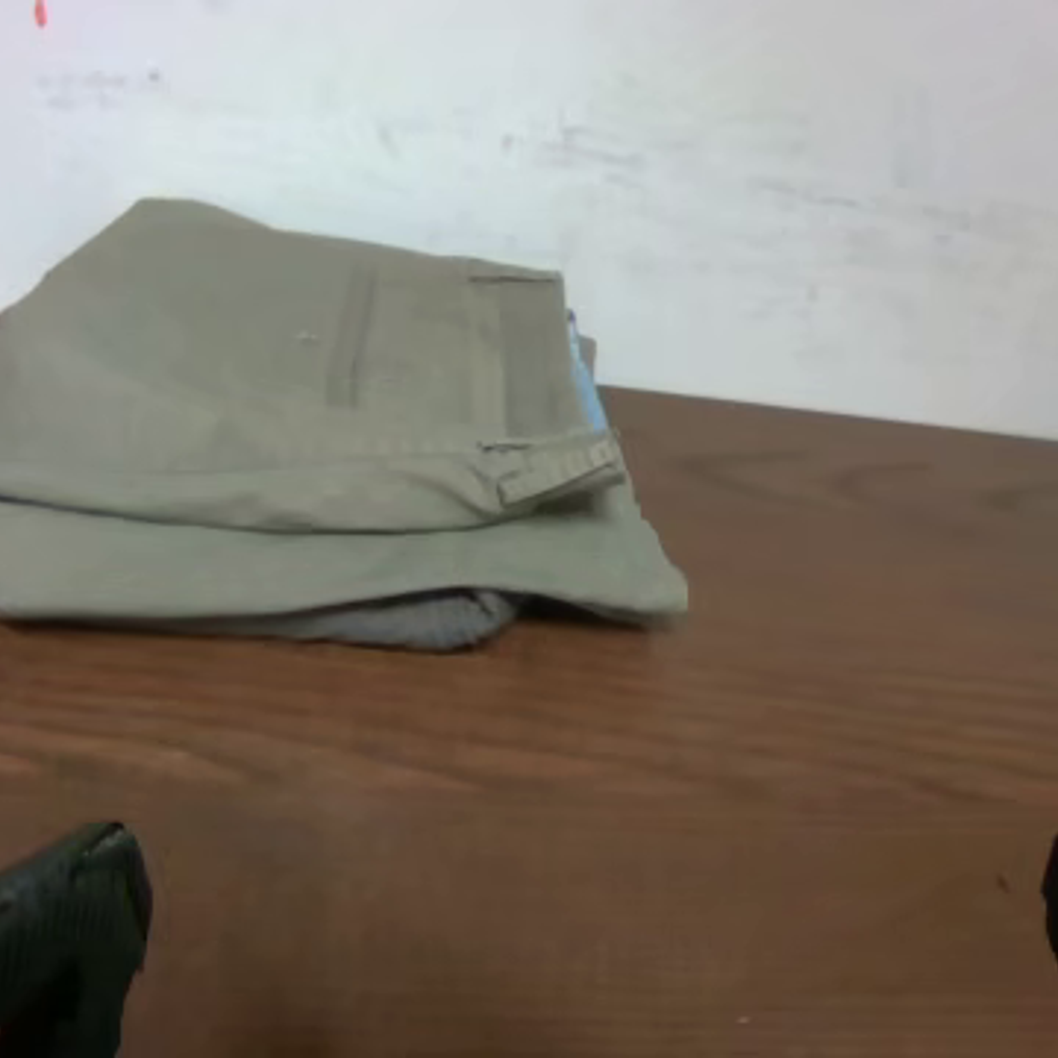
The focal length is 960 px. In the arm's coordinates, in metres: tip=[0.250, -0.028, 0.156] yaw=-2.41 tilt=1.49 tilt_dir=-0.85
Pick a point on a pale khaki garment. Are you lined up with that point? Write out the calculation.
Pale khaki garment: pixel (257, 427)
Going straight down, the gripper lands: below the image
Error right in the image ~ -0.118 m
Error up in the image ~ 0.282 m
Image right, in the arm's axes = (cos(yaw), sin(yaw)) = (cos(-2.41), sin(-2.41)) = (-0.744, -0.668)
Image up, in the arm's axes = (-sin(yaw), cos(yaw)) = (0.668, -0.744)
Move = error right * image right + error up * image up = -0.118 * (-0.744, -0.668) + 0.282 * (0.668, -0.744) = (0.276, -0.131) m
Target = tip + move = (0.250, -0.028) + (0.276, -0.131) = (0.526, -0.159) m
Distance to move = sqrt(0.276**2 + (-0.131)**2) = 0.306 m
Lined up (within 0.02 m)? 0.306 >= 0.02, so no
